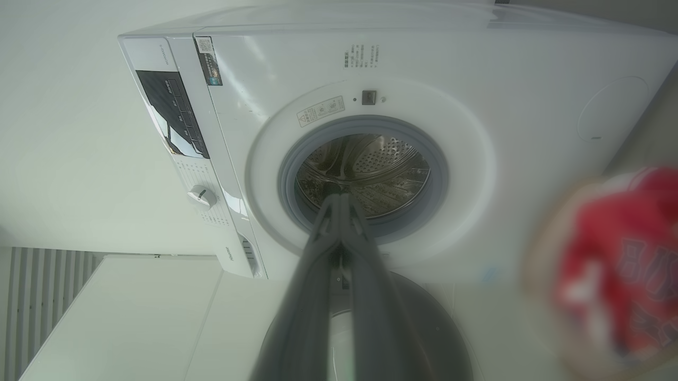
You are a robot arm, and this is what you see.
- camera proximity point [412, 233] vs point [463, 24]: Point [463, 24]
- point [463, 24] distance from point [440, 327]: 59.4 cm
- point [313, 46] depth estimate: 34.9 cm
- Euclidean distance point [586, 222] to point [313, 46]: 43.7 cm
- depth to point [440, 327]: 59.0 cm
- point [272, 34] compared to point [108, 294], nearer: Point [272, 34]
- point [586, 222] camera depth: 34.2 cm
